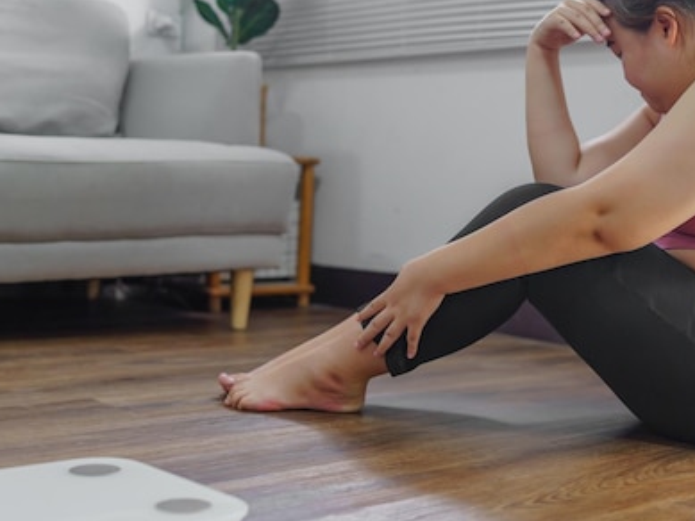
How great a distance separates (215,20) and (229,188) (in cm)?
99

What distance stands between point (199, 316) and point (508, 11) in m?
1.20

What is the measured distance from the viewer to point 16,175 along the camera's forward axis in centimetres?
247

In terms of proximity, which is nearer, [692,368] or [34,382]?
[692,368]

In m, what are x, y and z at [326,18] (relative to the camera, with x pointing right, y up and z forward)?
(-0.07, 0.78, 3.66)

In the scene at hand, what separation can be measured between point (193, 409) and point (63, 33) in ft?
5.76

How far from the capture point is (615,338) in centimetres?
163

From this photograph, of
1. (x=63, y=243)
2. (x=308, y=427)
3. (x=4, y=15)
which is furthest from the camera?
(x=4, y=15)

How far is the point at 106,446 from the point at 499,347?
1.44 m

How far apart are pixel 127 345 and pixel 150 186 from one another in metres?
0.38

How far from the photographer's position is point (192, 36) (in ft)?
13.1

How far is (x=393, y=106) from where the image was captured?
343 centimetres

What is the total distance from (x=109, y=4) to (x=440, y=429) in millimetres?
2114

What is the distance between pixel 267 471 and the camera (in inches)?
59.6

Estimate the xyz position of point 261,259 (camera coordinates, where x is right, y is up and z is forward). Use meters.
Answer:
(-0.22, 0.00, 2.98)

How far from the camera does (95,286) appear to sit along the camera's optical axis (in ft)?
11.6

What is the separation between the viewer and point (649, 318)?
1.60 metres

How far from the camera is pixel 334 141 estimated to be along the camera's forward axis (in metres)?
3.63

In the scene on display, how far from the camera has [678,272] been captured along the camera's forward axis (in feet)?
5.37

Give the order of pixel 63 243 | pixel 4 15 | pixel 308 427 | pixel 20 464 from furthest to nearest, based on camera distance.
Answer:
pixel 4 15, pixel 63 243, pixel 308 427, pixel 20 464

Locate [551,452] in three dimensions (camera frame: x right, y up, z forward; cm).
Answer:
(30, -29, 171)

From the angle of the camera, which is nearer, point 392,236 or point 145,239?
point 145,239

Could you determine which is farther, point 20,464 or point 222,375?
point 222,375
